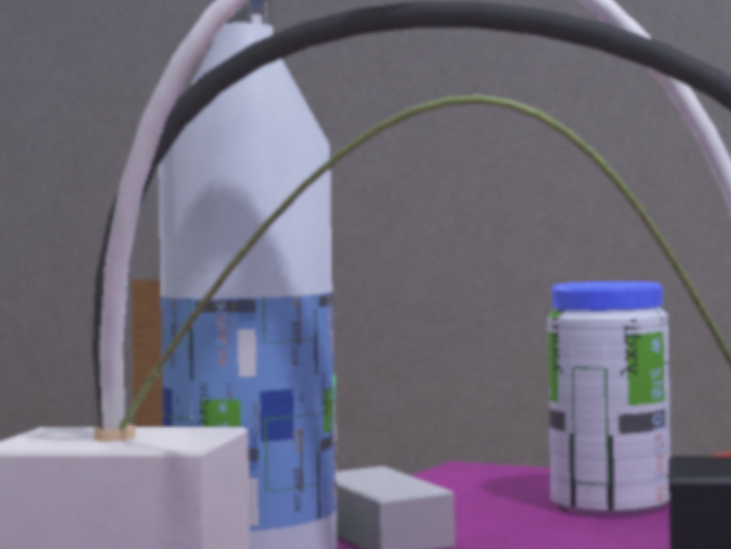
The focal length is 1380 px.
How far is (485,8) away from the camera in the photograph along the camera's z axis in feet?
2.001

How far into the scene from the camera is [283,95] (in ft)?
2.328

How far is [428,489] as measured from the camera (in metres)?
0.817

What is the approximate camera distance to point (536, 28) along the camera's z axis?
602mm

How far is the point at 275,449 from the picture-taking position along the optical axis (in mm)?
698

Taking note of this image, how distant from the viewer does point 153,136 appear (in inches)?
24.15

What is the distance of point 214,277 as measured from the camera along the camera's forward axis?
69.3 centimetres

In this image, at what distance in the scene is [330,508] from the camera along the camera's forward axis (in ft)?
2.382

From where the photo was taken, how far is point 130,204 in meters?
0.621
